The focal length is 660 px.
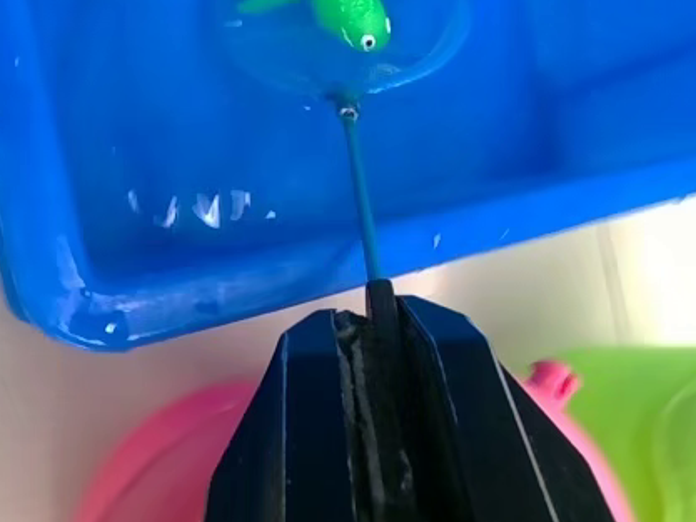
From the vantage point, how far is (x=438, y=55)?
183mm

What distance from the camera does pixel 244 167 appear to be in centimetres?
17.5

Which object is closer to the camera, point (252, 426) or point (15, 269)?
point (252, 426)

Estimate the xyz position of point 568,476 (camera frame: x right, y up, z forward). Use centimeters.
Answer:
(2.1, -2.0, 6.1)

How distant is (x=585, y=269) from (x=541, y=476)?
0.700ft

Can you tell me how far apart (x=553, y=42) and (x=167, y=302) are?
17.7 cm

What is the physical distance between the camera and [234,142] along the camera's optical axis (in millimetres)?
175

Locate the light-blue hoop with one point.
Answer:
(341,44)

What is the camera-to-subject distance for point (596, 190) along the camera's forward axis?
0.163 metres

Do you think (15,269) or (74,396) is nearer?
(15,269)

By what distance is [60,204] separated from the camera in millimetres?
97

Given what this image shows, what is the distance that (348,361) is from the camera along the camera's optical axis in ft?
0.254

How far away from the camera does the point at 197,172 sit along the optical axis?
0.169 metres

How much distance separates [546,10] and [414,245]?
0.137 metres

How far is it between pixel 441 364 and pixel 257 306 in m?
0.050

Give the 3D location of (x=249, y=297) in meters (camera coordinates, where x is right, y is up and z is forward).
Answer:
(-0.017, -0.006, 0.112)

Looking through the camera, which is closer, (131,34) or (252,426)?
(252,426)

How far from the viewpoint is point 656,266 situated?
281 mm
